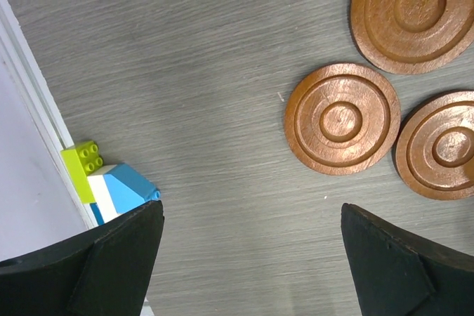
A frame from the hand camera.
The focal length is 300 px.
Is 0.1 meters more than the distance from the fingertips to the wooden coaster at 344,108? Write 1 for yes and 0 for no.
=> 0
